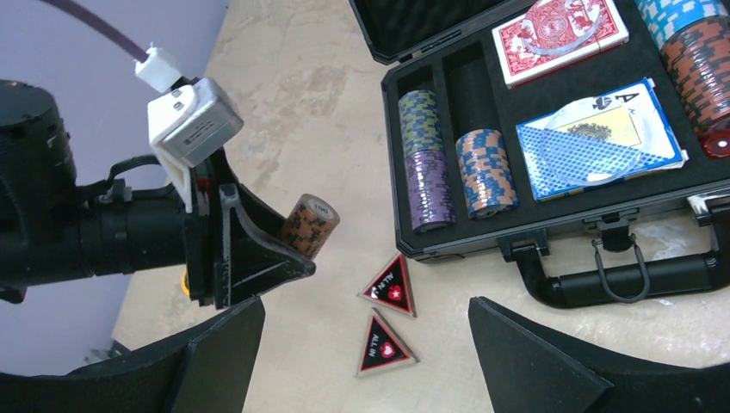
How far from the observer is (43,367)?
2.003 ft

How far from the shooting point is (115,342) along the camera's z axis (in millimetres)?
648

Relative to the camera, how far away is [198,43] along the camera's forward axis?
2.509ft

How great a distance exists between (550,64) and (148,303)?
0.670m

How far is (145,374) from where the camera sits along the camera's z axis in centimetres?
6.8

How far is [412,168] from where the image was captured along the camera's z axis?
1.090 ft

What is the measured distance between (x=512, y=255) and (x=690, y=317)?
12.3 cm

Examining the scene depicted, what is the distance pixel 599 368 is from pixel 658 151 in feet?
0.767

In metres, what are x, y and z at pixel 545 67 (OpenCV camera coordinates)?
(0.141, -0.116, 0.301)

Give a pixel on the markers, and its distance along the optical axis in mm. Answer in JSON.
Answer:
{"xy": [387, 323], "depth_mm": 376}

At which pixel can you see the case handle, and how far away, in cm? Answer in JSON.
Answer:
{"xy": [633, 275], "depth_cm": 25.9}

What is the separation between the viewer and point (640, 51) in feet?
0.887

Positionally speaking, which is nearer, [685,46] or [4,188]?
[4,188]

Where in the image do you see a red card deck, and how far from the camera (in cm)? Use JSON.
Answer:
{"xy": [559, 28], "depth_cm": 30.0}

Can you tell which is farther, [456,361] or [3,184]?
[456,361]

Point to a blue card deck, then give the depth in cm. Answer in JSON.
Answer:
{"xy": [598, 138], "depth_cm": 25.8}

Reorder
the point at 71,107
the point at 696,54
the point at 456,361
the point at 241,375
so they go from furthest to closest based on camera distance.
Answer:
1. the point at 71,107
2. the point at 456,361
3. the point at 696,54
4. the point at 241,375

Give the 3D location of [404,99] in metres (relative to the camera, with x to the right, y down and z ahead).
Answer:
(0.031, -0.108, 0.360)

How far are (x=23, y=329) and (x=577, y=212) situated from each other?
783 mm

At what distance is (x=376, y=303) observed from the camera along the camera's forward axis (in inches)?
15.26

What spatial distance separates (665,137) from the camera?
24.0 centimetres
